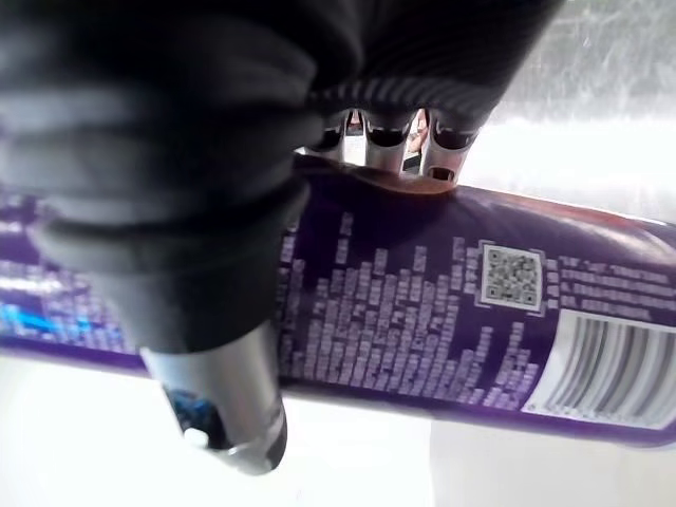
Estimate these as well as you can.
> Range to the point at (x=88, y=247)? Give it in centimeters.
4.8
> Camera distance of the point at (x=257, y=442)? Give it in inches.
2.9
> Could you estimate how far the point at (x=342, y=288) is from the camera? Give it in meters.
0.086
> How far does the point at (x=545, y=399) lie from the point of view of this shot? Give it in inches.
3.7
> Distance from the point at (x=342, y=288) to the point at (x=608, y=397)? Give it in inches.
3.3
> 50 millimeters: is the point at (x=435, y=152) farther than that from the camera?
yep
